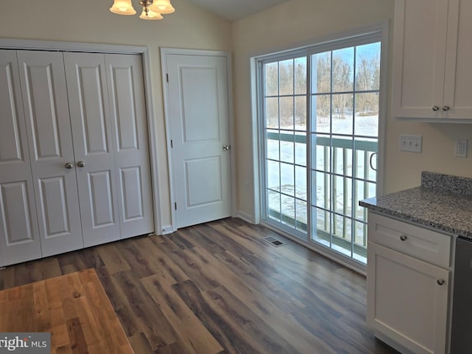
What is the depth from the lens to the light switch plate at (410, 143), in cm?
248.6
